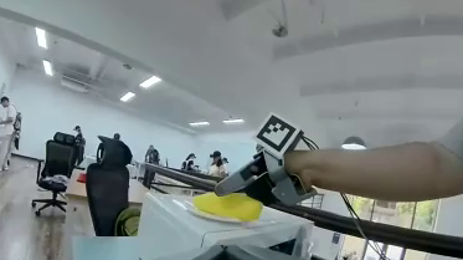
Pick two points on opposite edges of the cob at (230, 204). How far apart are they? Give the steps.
Physical size ≈ 14.0 cm
Opposite edges: (196, 197), (261, 211)
Size in the image = √((261 - 196)² + (211 - 197)²) = 66 px
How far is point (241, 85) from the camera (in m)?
3.29
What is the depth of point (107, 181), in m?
0.87
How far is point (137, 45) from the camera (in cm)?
191.3
